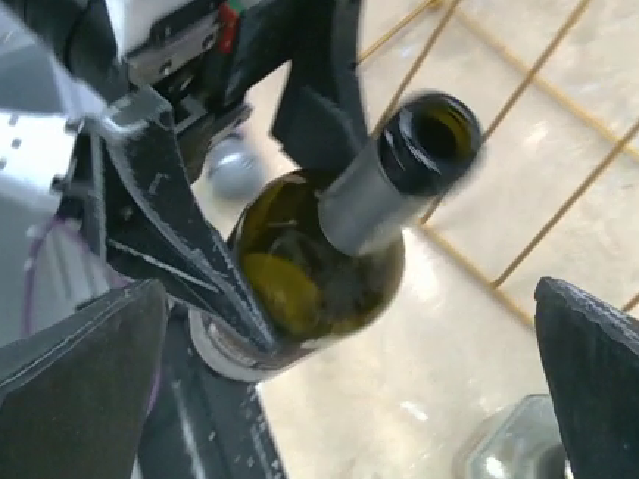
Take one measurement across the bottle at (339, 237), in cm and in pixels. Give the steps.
Actual span ≈ 7.0 cm
Edge pixels: (279, 177), (394, 292)
Span in pixels = √((394 − 279)² + (292 − 177)²) = 163 px
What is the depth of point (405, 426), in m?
0.529
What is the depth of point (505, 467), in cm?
32.8
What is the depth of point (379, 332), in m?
0.558
